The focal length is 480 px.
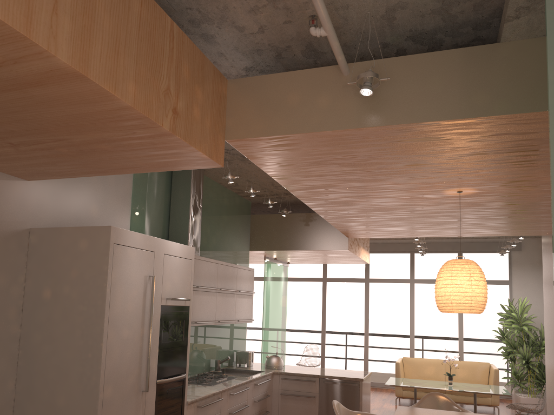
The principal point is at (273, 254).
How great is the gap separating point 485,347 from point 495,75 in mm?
8909

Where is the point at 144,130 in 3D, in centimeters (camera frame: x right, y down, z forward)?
(-64, -62, 239)

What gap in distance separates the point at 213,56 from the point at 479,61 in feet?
5.39

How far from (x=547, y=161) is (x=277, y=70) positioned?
75.9 inches

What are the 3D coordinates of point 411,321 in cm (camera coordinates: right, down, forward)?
(312, 152, 1077)

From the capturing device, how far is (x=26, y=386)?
336 centimetres

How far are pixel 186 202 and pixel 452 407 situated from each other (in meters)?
3.67

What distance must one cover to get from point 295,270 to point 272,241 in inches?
178

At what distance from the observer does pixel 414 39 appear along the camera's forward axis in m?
2.88

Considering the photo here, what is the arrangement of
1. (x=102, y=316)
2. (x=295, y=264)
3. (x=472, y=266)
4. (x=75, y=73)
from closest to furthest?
(x=75, y=73), (x=102, y=316), (x=472, y=266), (x=295, y=264)

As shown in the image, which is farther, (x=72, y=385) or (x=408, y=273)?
(x=408, y=273)

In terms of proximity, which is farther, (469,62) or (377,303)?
(377,303)

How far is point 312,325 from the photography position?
454 inches

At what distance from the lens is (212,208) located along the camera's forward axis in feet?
20.7

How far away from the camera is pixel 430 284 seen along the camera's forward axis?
10.7 meters

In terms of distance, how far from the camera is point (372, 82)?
2.56 m

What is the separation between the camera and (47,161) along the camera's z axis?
118 inches

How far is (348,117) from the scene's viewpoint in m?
2.75

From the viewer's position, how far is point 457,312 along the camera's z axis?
3.84m

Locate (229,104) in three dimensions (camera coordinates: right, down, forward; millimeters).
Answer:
(-277, -950, 3024)

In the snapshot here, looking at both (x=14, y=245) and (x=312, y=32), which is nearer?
(x=312, y=32)

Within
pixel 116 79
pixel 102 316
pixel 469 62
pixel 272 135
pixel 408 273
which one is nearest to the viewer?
pixel 116 79

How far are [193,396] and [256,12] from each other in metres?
3.31
